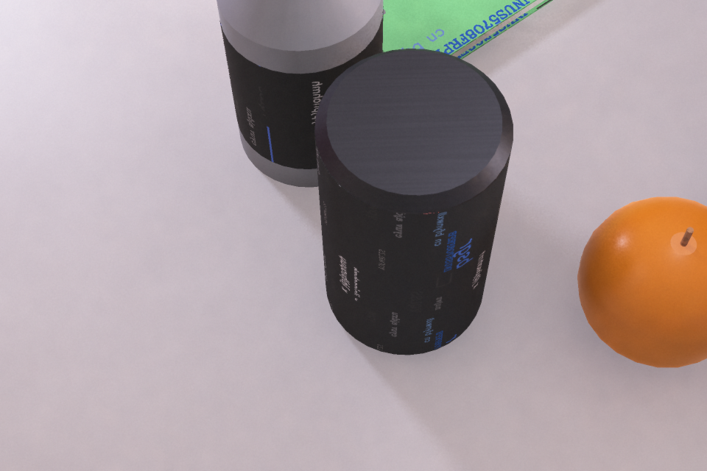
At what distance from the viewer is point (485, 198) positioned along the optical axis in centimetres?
37.5

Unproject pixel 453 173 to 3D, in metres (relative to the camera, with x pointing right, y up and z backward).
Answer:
(0.032, 0.020, -0.367)

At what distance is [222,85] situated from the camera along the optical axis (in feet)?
1.759

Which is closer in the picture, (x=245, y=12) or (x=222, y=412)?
(x=245, y=12)

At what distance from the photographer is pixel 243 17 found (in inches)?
16.76

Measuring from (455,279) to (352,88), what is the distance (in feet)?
0.266

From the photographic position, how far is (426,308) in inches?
16.81

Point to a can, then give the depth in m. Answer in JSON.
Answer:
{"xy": [409, 196], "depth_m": 0.363}

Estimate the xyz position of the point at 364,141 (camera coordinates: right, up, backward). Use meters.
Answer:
(0.003, 0.031, -0.373)

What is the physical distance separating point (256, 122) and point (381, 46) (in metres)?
0.061

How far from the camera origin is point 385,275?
405 mm

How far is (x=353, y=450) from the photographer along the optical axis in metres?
0.448

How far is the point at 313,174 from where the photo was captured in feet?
1.638

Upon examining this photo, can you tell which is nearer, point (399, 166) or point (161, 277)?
point (399, 166)

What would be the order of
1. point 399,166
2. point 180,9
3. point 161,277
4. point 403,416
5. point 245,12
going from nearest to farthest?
point 399,166
point 245,12
point 403,416
point 161,277
point 180,9

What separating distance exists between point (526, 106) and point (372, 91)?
0.536ft

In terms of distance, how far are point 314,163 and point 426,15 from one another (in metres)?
0.103

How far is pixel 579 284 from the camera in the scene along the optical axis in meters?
0.449
